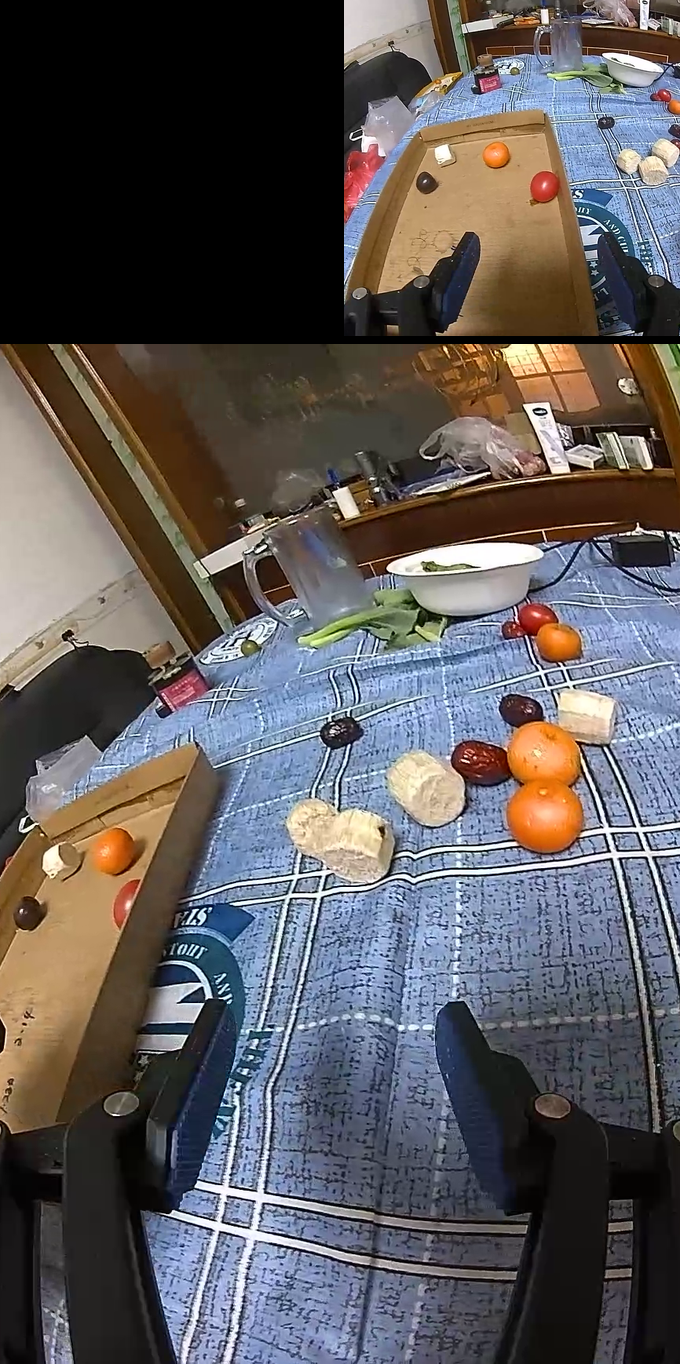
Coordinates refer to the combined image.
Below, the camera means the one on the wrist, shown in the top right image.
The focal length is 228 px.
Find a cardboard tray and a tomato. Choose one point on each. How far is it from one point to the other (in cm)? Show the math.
Cardboard tray: at (570, 222), depth ≈ 19.5 cm
Tomato: at (544, 186), depth ≈ 23.1 cm
Difference across the image ≈ 3.7 cm
Depth difference = 23.1 - 19.5 = 3.6 cm
Straight-line distance = √(difference across the image² + depth difference²) = √(3.7² + 3.6²) = 5.2 cm
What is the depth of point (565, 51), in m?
0.485
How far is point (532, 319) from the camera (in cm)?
15.3
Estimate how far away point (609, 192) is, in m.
0.246
